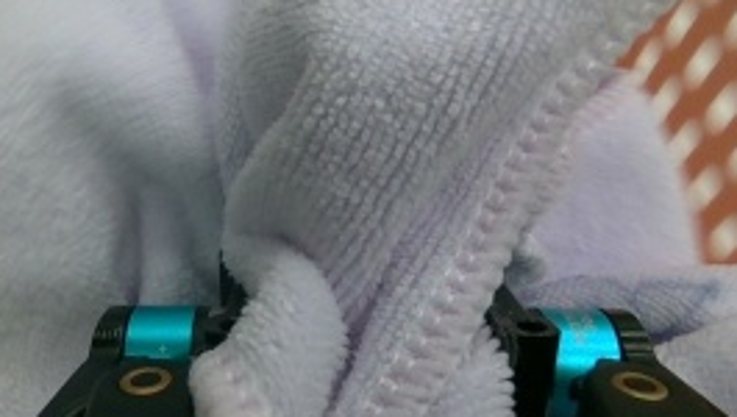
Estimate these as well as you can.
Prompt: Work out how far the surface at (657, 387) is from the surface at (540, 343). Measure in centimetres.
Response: 1.5 cm

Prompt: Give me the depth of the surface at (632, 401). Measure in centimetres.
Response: 7.1 cm

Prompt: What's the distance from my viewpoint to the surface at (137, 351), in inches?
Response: 3.2 in

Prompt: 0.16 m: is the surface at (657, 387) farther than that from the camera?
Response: no

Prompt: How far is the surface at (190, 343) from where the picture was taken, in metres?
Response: 0.083 m

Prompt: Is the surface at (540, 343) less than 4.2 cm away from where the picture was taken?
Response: no

